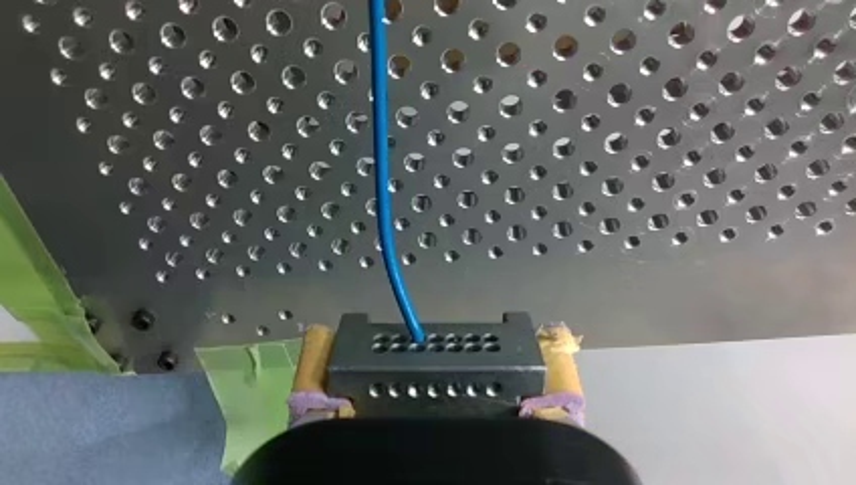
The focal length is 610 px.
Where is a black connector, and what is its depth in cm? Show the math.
Location: (429, 366)
Endpoints: (330, 364), (542, 364)
Apparent size = 542 - 330 = 212 px
Real size: about 3.6 cm
Distance = focal length * real size / apparent size = 610 * 3.6 / 212 = 10.4 cm
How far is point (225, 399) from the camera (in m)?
0.345
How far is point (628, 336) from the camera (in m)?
0.307
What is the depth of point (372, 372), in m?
0.100
